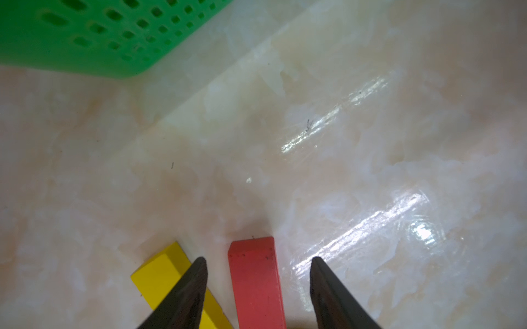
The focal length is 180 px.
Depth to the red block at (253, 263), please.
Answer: Approximately 4.5 in
